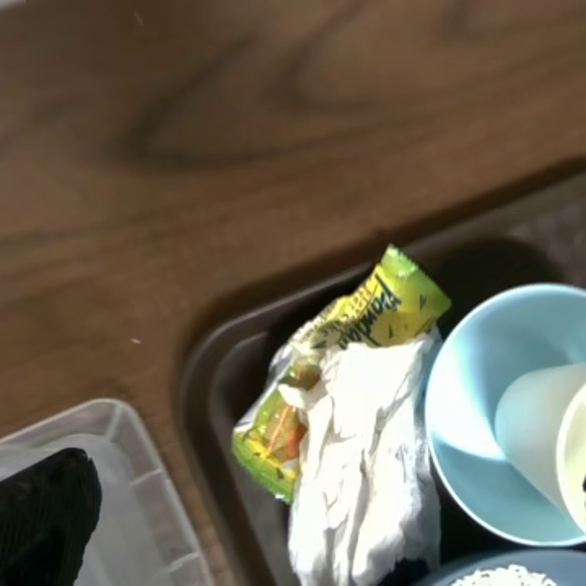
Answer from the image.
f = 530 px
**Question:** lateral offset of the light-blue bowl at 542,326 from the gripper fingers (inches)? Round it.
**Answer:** For the light-blue bowl at 542,326: 4 in right.

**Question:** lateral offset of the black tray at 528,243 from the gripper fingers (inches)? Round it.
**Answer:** For the black tray at 528,243: 4 in right.

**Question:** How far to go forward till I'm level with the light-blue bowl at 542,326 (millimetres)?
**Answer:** Roughly 177 mm.

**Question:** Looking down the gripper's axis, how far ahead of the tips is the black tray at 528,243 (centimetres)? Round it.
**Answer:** 21 cm in the pointing direction.

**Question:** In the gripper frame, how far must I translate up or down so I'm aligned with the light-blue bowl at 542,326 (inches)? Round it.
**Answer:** You'd move 3 in down.

